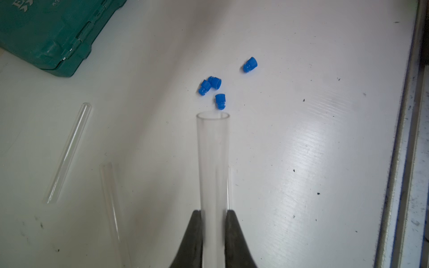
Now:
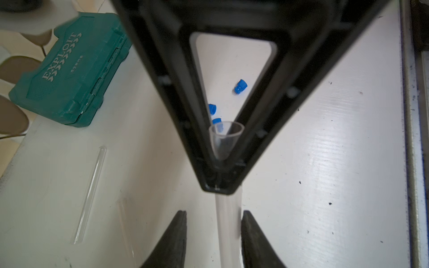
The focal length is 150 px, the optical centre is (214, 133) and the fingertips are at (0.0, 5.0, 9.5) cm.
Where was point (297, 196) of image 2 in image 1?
[289, 183]
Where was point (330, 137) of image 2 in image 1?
[329, 132]
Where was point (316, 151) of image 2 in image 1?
[314, 143]
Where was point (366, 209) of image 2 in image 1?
[348, 202]
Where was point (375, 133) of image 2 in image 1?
[369, 135]
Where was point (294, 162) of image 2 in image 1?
[291, 150]
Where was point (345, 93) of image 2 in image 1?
[350, 91]
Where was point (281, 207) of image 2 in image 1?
[272, 191]
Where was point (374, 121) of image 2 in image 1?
[370, 123]
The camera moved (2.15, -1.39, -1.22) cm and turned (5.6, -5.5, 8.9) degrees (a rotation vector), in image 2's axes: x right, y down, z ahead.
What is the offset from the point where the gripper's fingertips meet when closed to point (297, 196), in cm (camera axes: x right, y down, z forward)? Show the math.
Same point in image 1: (289, 183)
Lens distortion: small
With the camera's turn undone = (289, 183) rotated by (-5.6, 5.5, -8.9) degrees = (320, 189)
Disparity in x = 320 - 297 = 23 px
Pixels from centre = 320 - 214 = 106 px
Depth = (focal length · move right - pixels from centre · move ahead) / disparity = (150 · 2.15 - 106 · (-1.22)) / 23 = (322.5 - (-129.32)) / 23 = 451.82 / 23 = 19.6 cm
Right of the camera ≈ 10.9 cm
Down from the camera ≈ 7.7 cm
From the fingertips = (right, down, depth) - fingertips = (10.9, 7.7, 19.6) - (0.0, 5.0, 9.5) = (10.9, 2.7, 10.1) cm
Would closing now pinch that exact spot? no
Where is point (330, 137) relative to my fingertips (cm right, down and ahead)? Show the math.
Same point in image 1: (329, 132)
Lens distortion: small
With the camera's turn undone = (329, 132) rotated by (-5.6, 5.5, -8.9) degrees = (353, 127)
Disparity in x = 353 - 330 = 23 px
Pixels from centre = 353 - 214 = 139 px
Depth = (focal length · move right - pixels from centre · move ahead) / disparity = (150 · 2.15 - 139 · (-1.22)) / 23 = (322.5 - (-169.58)) / 23 = 492.08 / 23 = 21.4 cm
Right of the camera ≈ 16.7 cm
Down from the camera ≈ 0.5 cm
From the fingertips = (right, down, depth) - fingertips = (16.7, 0.5, 21.4) - (0.0, 5.0, 9.5) = (16.7, -4.5, 11.9) cm
Would closing now pinch that exact spot? no
